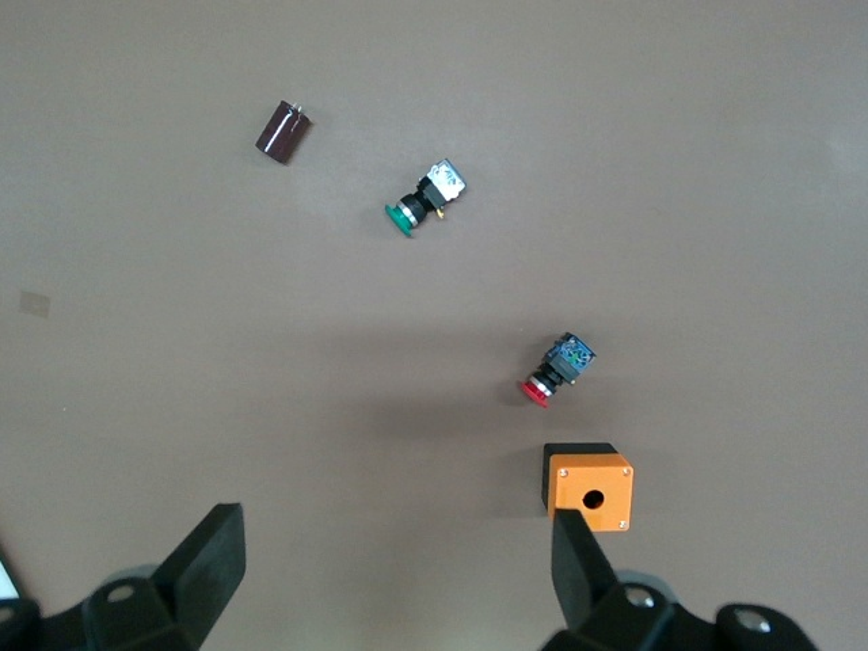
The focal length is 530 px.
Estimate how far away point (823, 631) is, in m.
0.63
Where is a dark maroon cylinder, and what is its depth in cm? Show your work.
Position in the image: (288, 125)
Edge pixels: (270, 155), (298, 107)
Apparent span = √((298 - 270)² + (155 - 107)²) = 56 px
True span ≈ 5.2 cm
Distance = focal length · true span / apparent span = 530 · 5.2 / 56 = 49.2 cm
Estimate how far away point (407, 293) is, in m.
0.55
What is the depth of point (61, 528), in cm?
59.2
